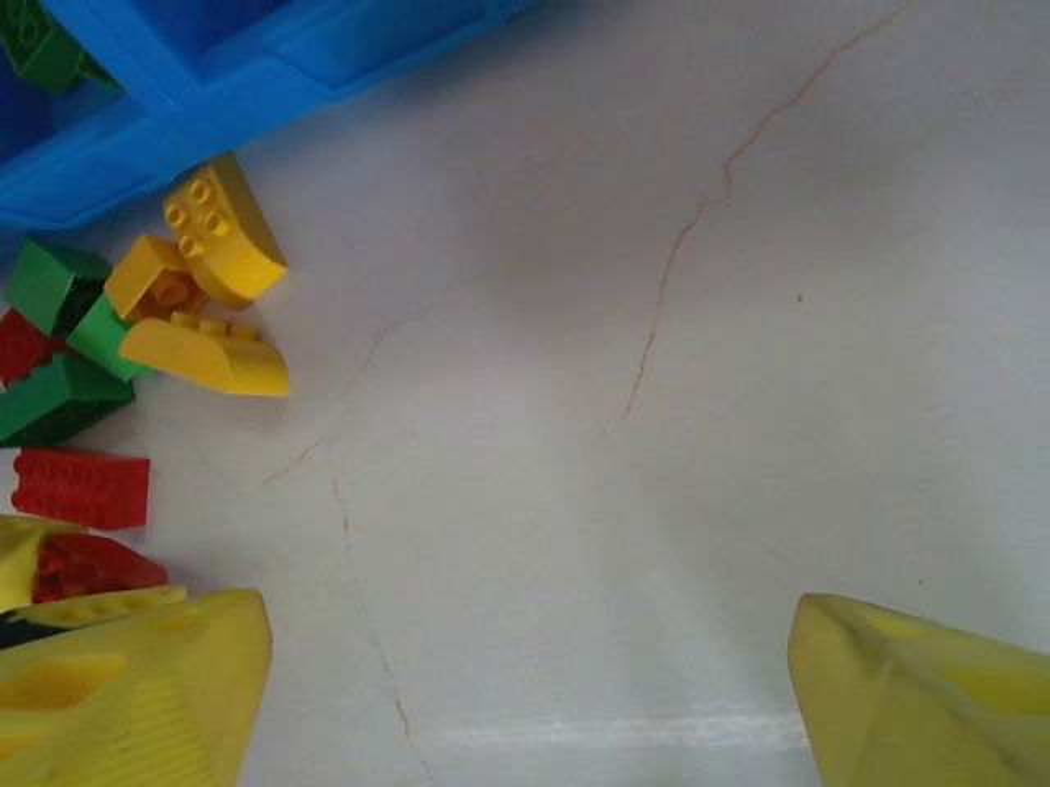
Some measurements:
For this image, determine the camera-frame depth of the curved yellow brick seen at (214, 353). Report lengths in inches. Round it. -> roughly 10in
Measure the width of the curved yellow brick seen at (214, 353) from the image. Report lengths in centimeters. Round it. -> roughly 3cm
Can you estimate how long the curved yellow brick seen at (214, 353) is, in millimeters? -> roughly 66mm
